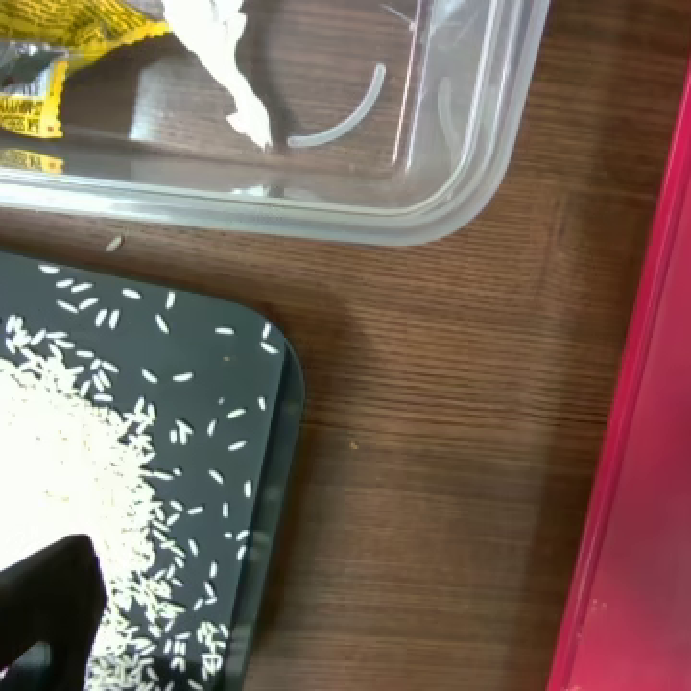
Question: How far must I translate sideways so my jaws align with the black tray at [242, 363]?
Answer: Left: 6 cm

Question: Give me the depth of the black tray at [242, 363].
Answer: 21 cm

